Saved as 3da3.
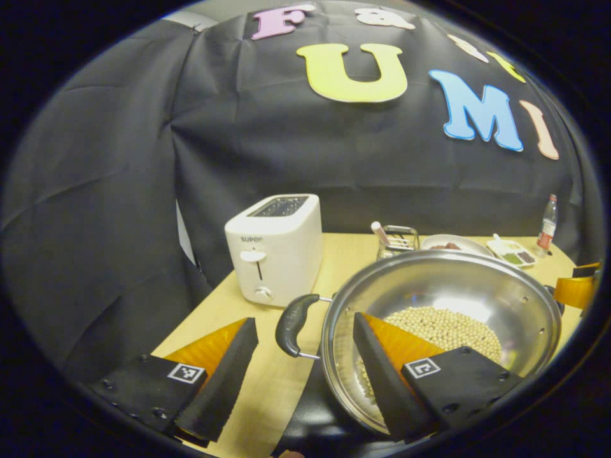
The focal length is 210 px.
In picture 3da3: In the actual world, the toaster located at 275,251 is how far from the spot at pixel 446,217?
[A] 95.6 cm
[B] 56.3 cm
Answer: B
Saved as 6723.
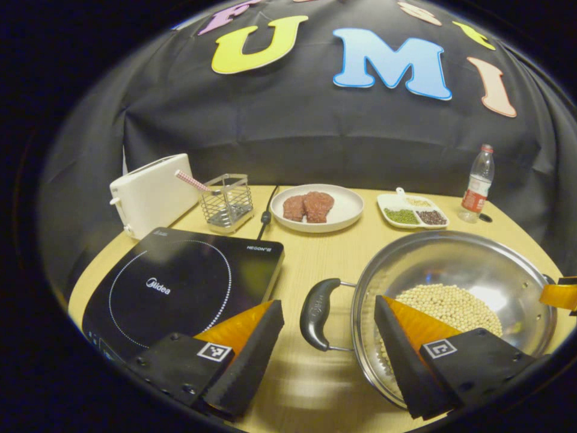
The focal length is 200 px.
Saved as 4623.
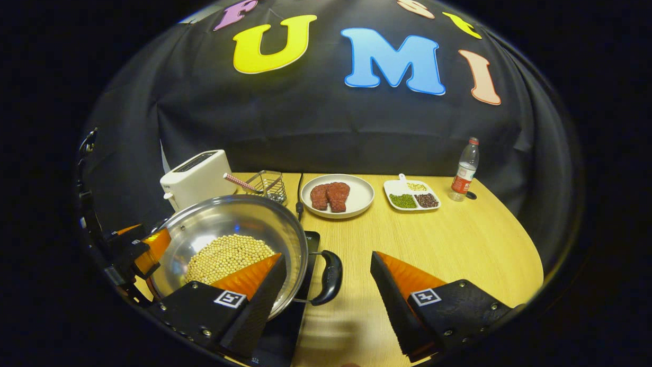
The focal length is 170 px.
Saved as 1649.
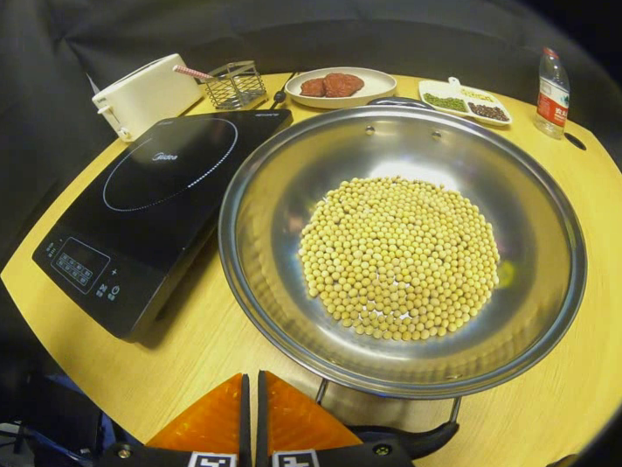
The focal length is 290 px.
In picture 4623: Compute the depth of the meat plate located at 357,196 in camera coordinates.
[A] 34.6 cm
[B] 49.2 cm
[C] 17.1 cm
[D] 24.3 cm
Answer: B
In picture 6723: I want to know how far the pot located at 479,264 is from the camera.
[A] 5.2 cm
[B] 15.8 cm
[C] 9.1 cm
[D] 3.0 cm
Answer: B
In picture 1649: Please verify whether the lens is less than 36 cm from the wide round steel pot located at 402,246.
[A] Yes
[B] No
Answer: A
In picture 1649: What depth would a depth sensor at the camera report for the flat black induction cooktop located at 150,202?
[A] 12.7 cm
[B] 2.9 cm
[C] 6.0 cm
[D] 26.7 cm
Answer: D
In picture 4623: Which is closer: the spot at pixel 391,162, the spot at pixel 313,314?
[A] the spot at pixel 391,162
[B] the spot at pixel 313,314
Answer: B
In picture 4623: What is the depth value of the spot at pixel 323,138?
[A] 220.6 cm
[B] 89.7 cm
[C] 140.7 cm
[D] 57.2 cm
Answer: D
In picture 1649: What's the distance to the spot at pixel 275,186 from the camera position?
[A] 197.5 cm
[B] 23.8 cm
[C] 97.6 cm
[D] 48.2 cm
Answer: B
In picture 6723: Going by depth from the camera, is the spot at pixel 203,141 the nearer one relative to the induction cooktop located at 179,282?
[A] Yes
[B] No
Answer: B
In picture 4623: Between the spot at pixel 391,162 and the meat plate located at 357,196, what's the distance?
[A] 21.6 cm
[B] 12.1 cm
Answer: A
